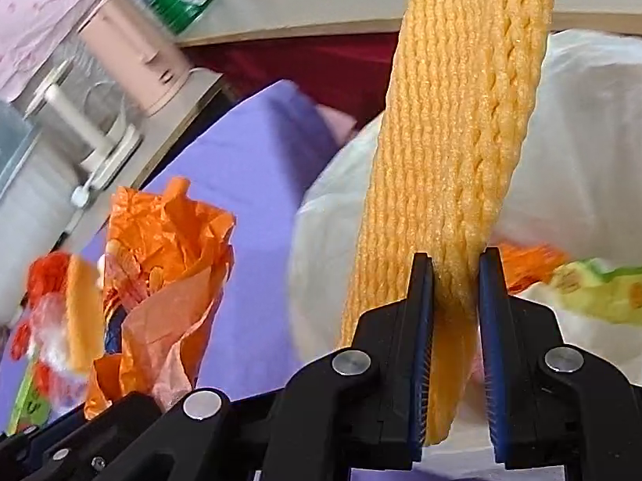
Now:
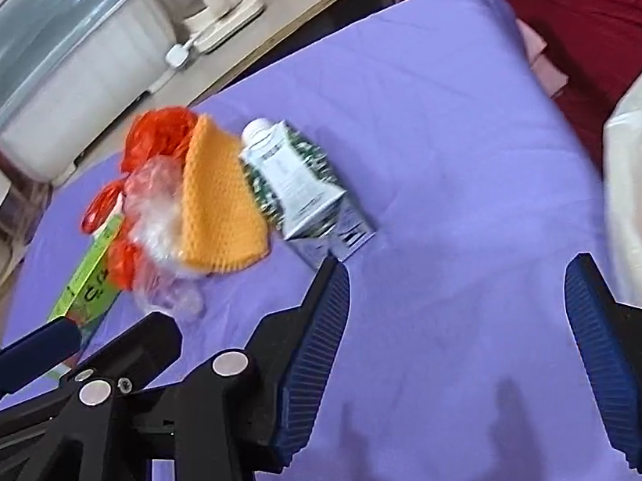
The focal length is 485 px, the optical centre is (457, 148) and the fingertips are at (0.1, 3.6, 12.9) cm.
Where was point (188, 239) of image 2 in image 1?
[74, 354]
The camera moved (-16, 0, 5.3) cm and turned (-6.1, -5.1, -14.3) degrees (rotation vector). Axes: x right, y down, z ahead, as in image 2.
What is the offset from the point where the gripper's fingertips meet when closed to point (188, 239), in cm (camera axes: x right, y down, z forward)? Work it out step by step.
In image 1: (74, 354)
Lens distortion: too large to triangulate
Depth ≈ 29.8 cm
Right of the camera ≈ -18.9 cm
Down from the camera ≈ 6.4 cm
From the fingertips = (right, down, depth) - fingertips = (-18.9, 6.4, 29.8) - (0.1, 3.6, 12.9) = (-19.0, 2.8, 16.9) cm
Between the fingers? no
